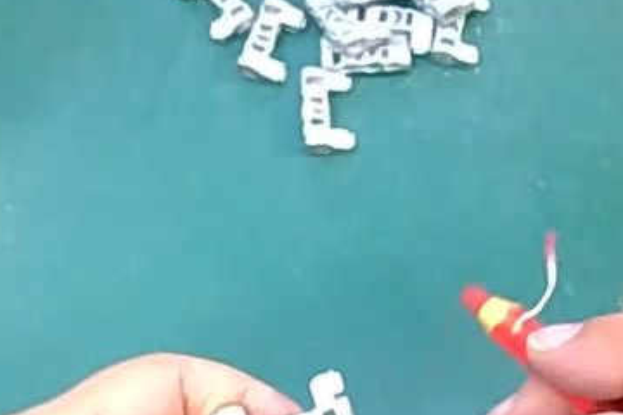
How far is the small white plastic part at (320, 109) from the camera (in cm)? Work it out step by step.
Edges: (324, 67), (329, 152)
True span: about 2.8 cm
Span in pixels = sqrt((329 - 324)^2 + (152 - 67)^2) = 85 px
Focal length: about 970 px
Depth = focal length * true span / span in pixels = 970 * 2.8 / 85 = 32.0 cm
